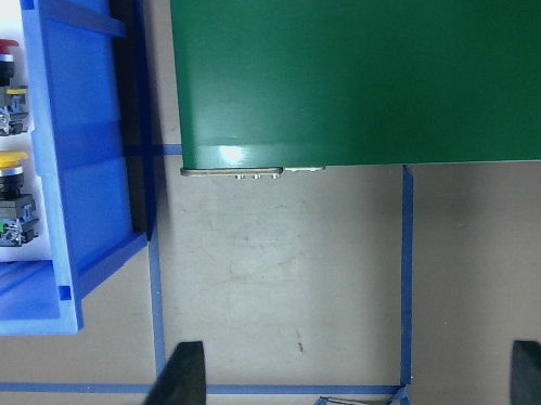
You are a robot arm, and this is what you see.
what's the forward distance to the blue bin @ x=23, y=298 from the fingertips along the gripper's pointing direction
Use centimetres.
20.6 cm.

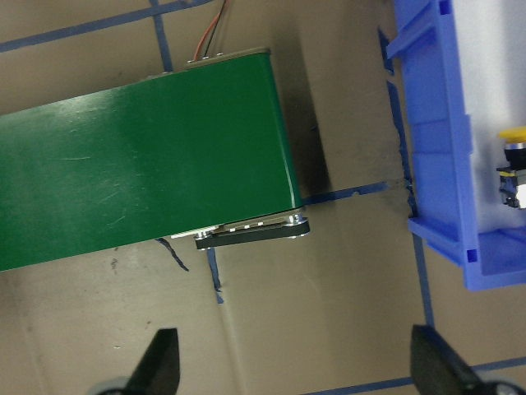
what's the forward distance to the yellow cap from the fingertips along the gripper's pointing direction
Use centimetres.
22.4 cm.

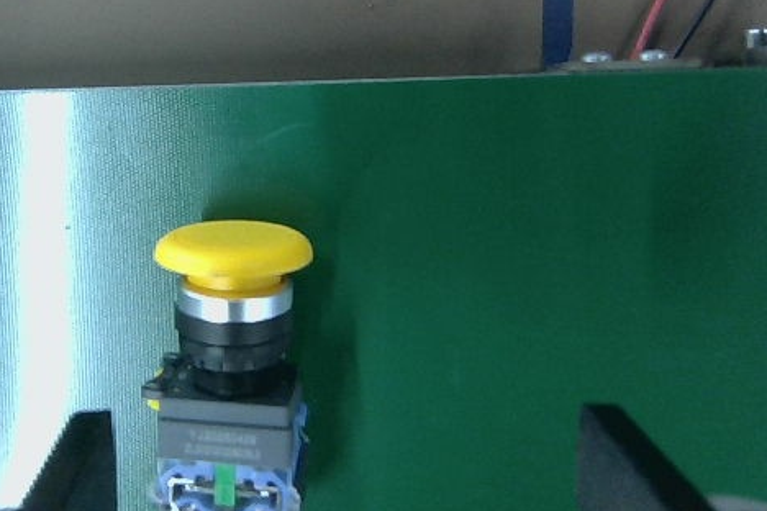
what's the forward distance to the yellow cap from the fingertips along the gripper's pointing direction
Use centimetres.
3.2 cm.

